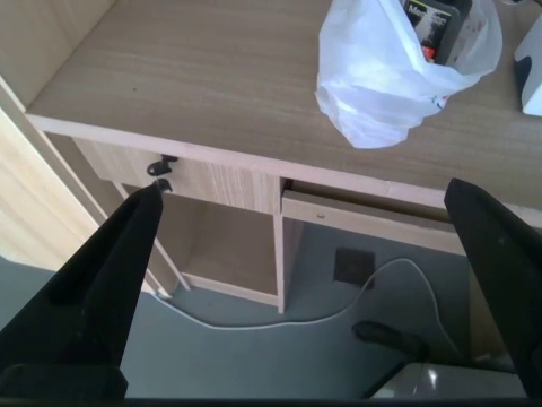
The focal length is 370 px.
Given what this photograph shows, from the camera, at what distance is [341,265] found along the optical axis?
3.444ft

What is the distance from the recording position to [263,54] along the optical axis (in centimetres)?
48.4

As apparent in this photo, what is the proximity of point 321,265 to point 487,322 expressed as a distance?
42.2 centimetres

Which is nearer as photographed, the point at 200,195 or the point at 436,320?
the point at 200,195

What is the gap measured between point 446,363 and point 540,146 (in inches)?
27.20

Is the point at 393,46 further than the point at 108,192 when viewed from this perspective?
No

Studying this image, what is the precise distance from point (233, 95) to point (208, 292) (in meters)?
0.69

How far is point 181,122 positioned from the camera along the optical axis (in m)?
0.42

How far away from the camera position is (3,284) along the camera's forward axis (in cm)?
105.0

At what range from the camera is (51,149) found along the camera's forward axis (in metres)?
0.49

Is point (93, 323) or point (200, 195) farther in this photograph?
point (200, 195)

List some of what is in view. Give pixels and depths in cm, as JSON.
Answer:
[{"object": "bag", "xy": [381, 78], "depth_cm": 32.2}]

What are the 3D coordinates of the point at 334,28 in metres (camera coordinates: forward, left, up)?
(0.347, -0.059, 0.163)

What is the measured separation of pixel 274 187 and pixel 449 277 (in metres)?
0.78

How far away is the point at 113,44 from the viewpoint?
0.50 meters

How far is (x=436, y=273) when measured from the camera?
103.1 centimetres

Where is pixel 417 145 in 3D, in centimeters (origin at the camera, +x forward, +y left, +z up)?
(39.9, -15.7, 6.2)

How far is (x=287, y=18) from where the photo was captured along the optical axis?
0.53m
